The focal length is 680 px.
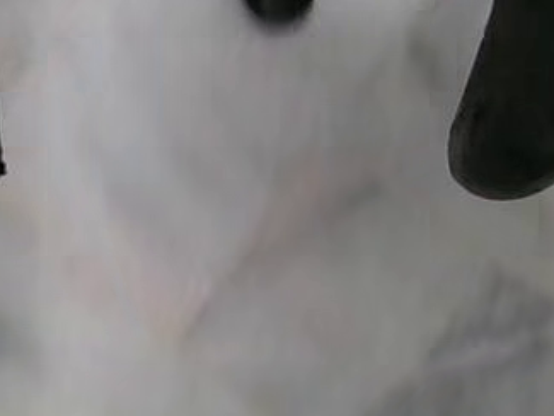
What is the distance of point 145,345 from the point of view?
610 millimetres

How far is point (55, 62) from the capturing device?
0.605 meters

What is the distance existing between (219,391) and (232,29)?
1.076 ft

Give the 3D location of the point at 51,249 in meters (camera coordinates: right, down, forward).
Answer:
(-0.204, 0.038, 0.603)

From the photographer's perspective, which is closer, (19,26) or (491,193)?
(491,193)

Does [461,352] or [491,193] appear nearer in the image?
[491,193]

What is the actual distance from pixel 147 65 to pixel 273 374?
303 mm

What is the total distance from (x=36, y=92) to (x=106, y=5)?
0.329 feet

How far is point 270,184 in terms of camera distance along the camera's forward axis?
63.2 cm

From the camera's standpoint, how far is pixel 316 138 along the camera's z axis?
2.096 ft

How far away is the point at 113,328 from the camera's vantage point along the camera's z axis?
0.607 meters

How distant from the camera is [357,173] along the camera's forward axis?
643 millimetres

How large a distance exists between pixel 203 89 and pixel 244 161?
0.244ft

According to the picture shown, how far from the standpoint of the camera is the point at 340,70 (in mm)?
637

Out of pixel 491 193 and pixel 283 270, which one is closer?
pixel 491 193

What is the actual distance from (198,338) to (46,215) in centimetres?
17.7

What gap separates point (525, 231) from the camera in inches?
26.24

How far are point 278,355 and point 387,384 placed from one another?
105 millimetres

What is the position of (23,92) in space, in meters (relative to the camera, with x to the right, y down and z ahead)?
(-0.229, -0.103, 0.601)

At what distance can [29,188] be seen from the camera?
60.2cm

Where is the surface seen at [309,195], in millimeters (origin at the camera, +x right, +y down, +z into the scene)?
(29, -11, 637)
